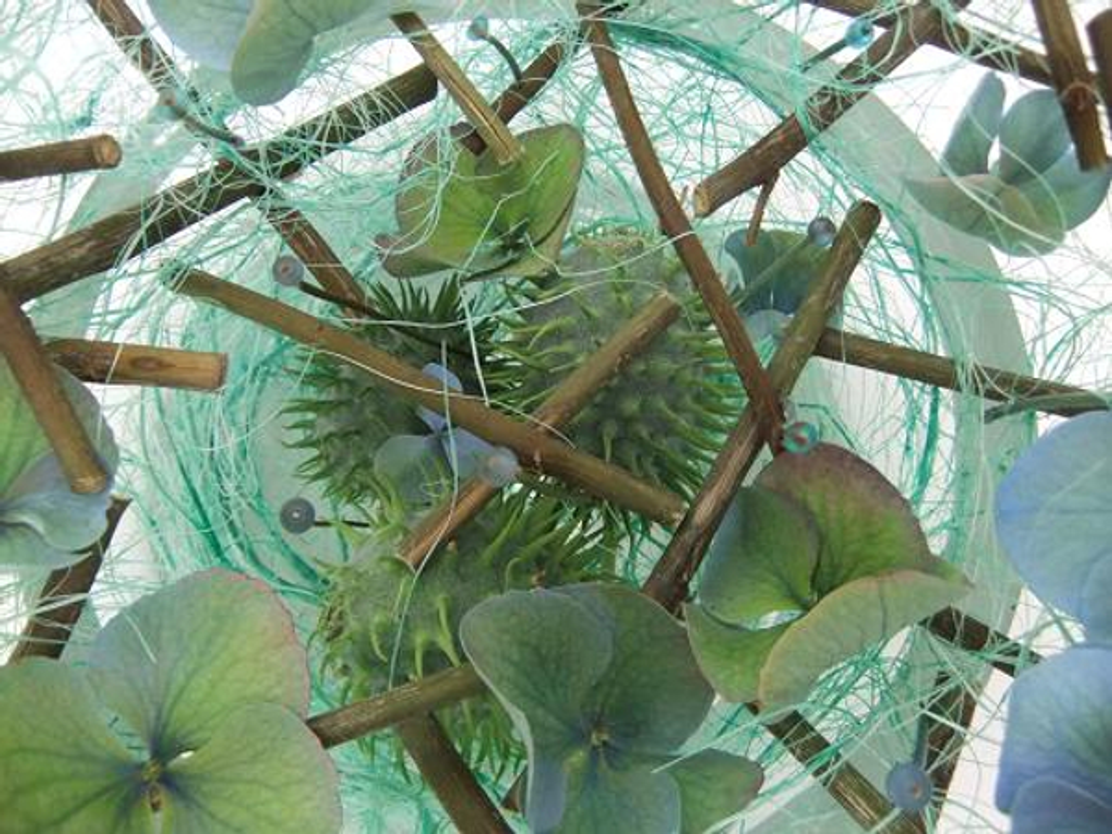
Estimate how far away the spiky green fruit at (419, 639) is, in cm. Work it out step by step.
Opposite edges: (601, 510), (471, 763)
Real span ≈ 3.6 cm
Span in pixels = √((601 − 471)² + (763 − 510)²) = 284 px
Focal length ≈ 1490 px
Depth = focal length × real span / span in pixels = 1490 × 3.6 / 284 = 18.9 cm
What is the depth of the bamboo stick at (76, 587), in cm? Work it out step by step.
Opposite edges: (114, 497), (38, 658)
Real span ≈ 2.3 cm
Span in pixels = √((114 − 38)² + (658 − 497)²) = 178 px
Depth = focal length × real span / span in pixels = 1490 × 2.3 / 178 = 19.3 cm
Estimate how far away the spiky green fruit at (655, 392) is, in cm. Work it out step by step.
Opposite edges: (522, 293), (739, 408)
Real span ≈ 3.6 cm
Span in pixels = √((739 − 522)² + (408 − 293)²) = 246 px
Depth = focal length × real span / span in pixels = 1490 × 3.6 / 246 = 21.8 cm
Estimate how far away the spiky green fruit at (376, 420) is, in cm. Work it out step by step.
Opposite edges: (406, 306), (406, 510)
Real span ≈ 3.3 cm
Span in pixels = 510 − 306 = 204 px
Depth = focal length × real span / span in pixels = 1490 × 3.3 / 204 = 24.1 cm
